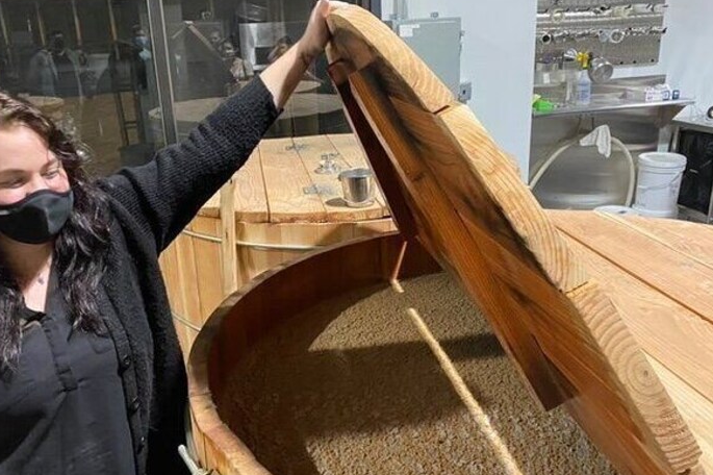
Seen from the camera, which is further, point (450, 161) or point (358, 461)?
point (358, 461)

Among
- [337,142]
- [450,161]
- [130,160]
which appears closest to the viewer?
[450,161]

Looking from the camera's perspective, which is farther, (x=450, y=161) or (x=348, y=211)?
(x=348, y=211)

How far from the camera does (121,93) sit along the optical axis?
12.1 ft

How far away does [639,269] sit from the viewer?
1.34 metres

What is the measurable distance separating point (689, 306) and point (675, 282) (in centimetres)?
10

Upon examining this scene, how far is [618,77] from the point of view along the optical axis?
5400mm

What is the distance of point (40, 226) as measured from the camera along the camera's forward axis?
1.15 metres

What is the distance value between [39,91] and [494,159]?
3687 millimetres

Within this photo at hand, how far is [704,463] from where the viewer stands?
815mm

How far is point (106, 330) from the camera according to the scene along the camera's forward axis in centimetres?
126

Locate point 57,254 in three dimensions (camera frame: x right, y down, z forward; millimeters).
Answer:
(-592, 34, 1252)

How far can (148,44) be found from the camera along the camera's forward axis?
3.55 m

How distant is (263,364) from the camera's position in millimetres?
1268

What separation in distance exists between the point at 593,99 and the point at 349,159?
10.5ft

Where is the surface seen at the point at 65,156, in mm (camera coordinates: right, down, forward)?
(-570, -158, 1239)

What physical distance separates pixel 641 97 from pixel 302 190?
397 centimetres

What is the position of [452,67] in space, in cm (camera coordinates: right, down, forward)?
(51, -92, 350)

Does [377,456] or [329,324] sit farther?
[329,324]

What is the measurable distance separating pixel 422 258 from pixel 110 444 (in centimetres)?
83

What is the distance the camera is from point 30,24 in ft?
11.4

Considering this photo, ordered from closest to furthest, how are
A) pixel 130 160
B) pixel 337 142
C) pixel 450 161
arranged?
pixel 450 161, pixel 337 142, pixel 130 160

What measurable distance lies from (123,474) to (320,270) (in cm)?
60
